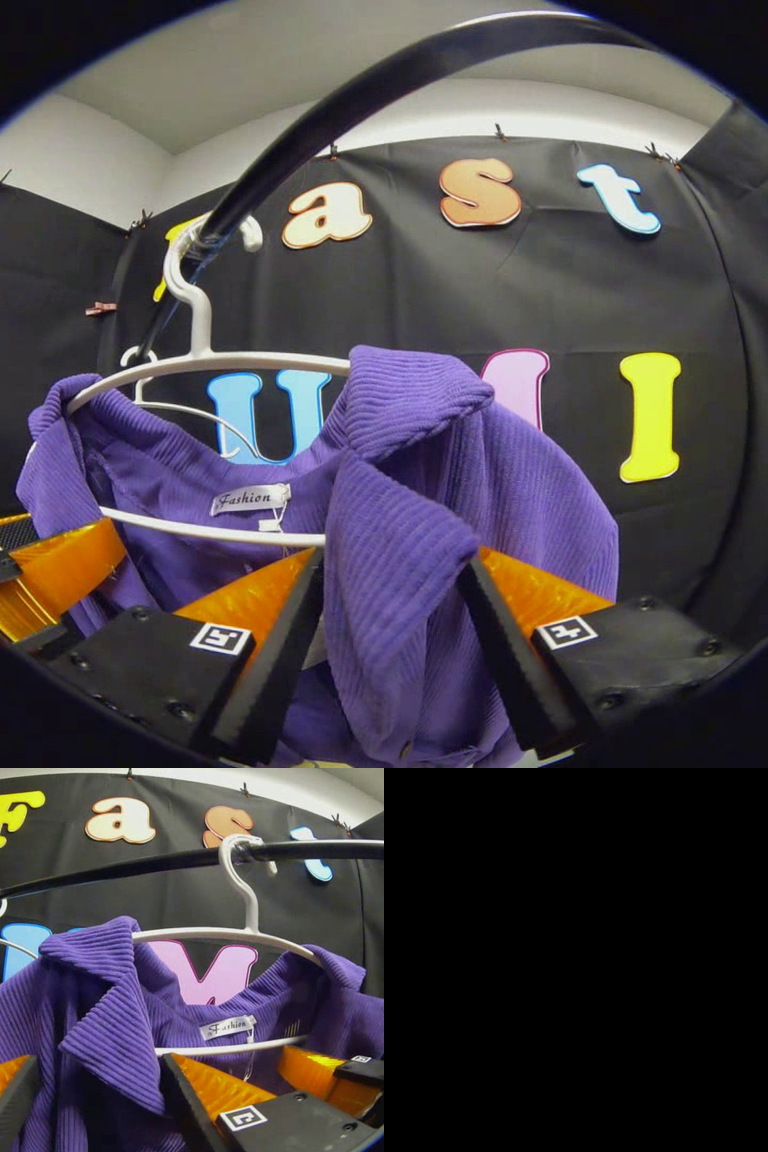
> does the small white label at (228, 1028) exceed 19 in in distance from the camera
No.
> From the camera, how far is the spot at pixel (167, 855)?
8.3 in.
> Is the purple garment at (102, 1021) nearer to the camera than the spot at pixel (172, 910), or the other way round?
The purple garment at (102, 1021).
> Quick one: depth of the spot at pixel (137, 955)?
6.1 in.
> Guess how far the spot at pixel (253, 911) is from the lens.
7.7 in.
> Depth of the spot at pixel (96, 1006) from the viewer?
4.4 in.
